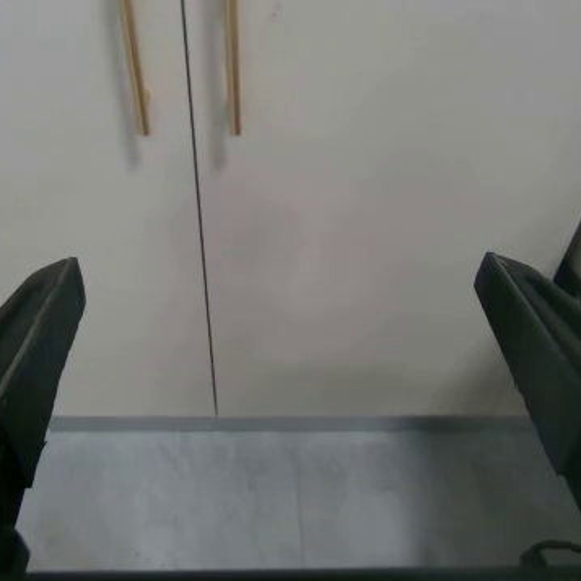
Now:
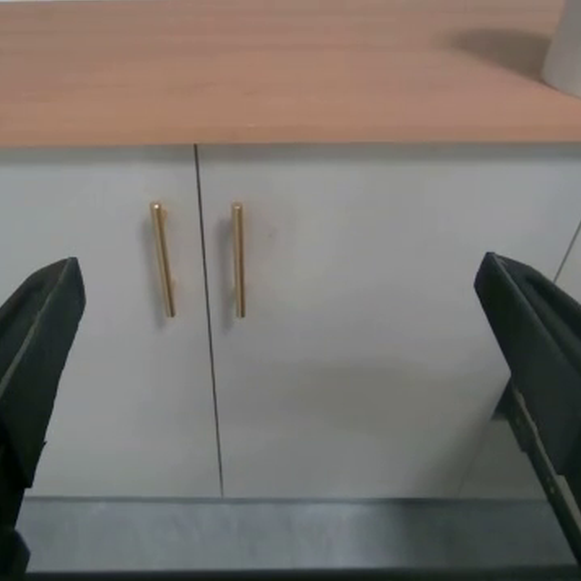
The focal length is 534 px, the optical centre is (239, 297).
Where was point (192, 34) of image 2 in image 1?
out of view
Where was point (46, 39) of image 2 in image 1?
out of view
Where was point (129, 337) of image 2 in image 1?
[96, 178]
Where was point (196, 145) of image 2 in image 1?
out of view
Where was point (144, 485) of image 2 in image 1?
[123, 400]
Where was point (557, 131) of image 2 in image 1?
out of view
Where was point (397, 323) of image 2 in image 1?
[432, 156]
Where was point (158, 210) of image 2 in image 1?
out of view
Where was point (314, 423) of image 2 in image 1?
[326, 311]
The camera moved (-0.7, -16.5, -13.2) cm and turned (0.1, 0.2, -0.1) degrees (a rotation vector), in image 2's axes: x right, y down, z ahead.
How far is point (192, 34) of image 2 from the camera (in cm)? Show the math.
Match in image 1: out of view, so can't triangulate
Estimated depth: about 72.4 cm
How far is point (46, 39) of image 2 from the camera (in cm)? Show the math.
Match in image 1: out of view, so can't triangulate
Estimated depth: about 70.6 cm
